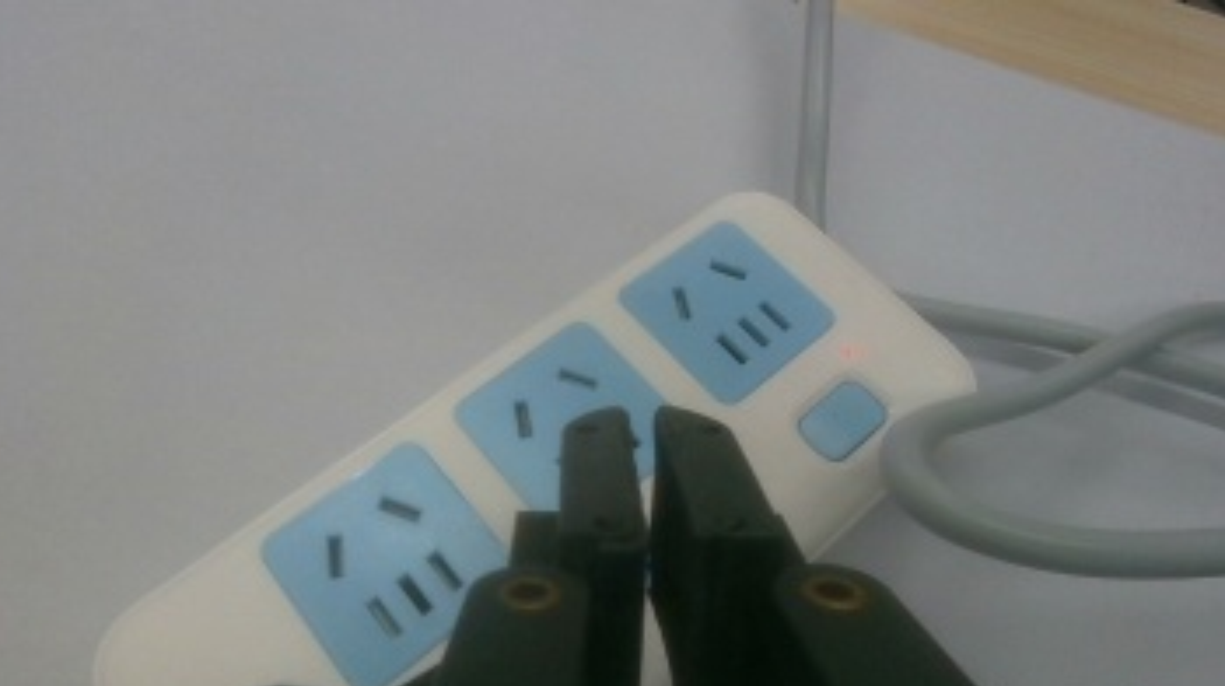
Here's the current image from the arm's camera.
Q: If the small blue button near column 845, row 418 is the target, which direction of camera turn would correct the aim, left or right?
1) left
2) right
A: 2) right
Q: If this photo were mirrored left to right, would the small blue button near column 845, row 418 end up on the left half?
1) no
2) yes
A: 2) yes
